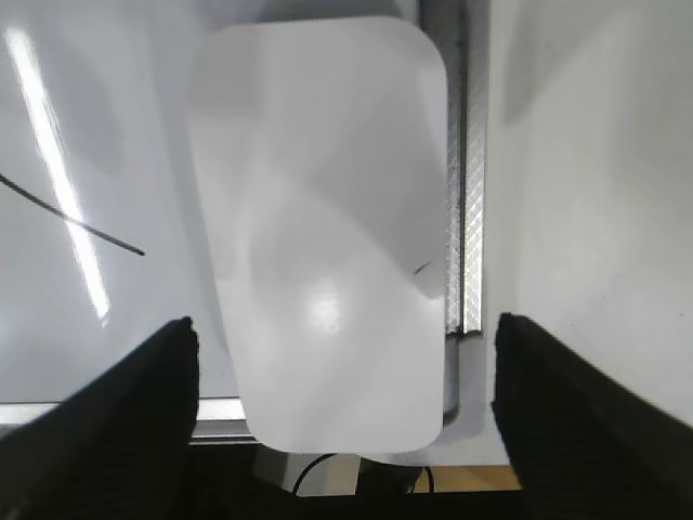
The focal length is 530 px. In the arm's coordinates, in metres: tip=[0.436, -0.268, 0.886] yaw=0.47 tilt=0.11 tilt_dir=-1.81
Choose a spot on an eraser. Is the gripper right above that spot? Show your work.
Eraser: pixel (324, 228)
Where the gripper would land: (348, 299)
Error right in the picture ~ -0.006 m
Error up in the picture ~ 0.020 m
Picture right, in the arm's axes = (cos(yaw), sin(yaw)) = (cos(0.47), sin(0.47)) = (0.892, 0.453)
Picture up, in the arm's axes = (-sin(yaw), cos(yaw)) = (-0.453, 0.892)
Move = error right * picture right + error up * picture up = -0.006 * (0.892, 0.453) + 0.020 * (-0.453, 0.892) = (-0.014, 0.015) m
New position = tip + move = (0.436, -0.268) + (-0.014, 0.015) = (0.422, -0.253) m
Distance to move = sqrt((-0.014)**2 + 0.015**2) = 0.021 m
Lined up (within 0.02 m)? 0.021 >= 0.02, so no
